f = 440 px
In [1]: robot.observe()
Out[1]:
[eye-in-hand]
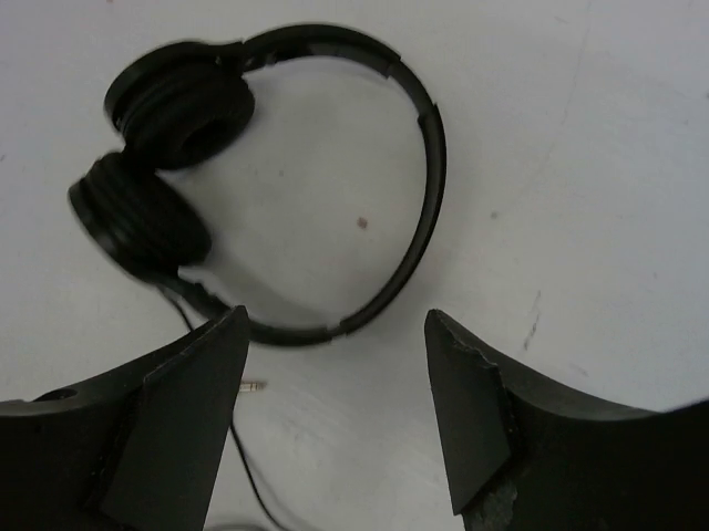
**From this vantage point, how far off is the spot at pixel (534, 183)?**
23.7cm

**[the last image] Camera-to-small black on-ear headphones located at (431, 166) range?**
22.6cm

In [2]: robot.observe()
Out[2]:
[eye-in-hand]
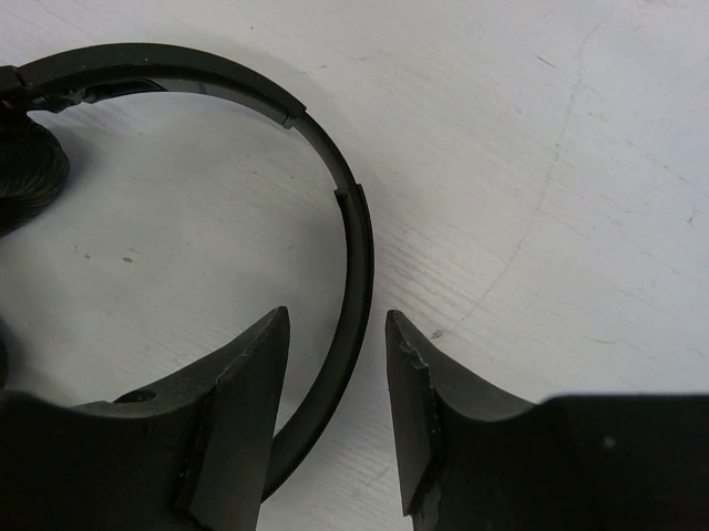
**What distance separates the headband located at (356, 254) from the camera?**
15.7cm

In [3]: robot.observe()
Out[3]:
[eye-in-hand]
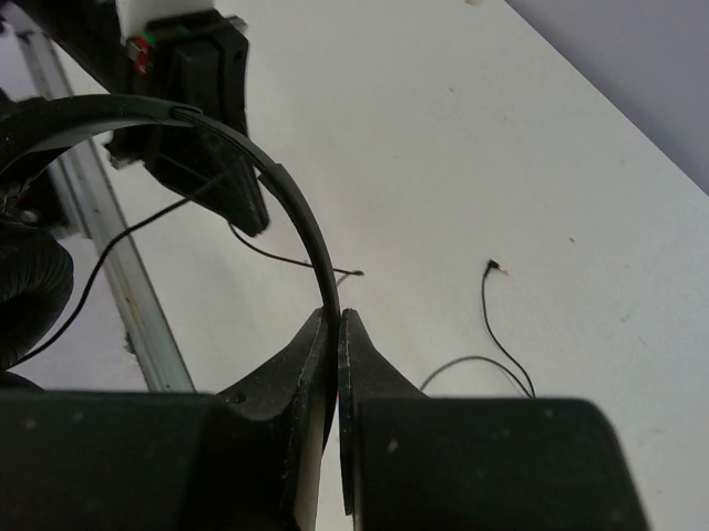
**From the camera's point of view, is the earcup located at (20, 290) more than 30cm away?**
no

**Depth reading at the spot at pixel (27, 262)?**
14.3cm

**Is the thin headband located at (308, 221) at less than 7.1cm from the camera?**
no

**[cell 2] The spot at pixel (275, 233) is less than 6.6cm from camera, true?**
no

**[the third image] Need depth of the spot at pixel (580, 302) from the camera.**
51.6cm

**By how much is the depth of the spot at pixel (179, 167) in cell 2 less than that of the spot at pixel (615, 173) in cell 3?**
43.9cm

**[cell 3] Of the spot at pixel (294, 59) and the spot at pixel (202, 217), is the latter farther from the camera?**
no

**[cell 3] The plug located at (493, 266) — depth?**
52.9cm

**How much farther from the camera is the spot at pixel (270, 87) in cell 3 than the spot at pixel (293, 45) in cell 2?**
47.6cm

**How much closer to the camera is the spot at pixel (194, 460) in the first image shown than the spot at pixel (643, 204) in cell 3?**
48.0cm

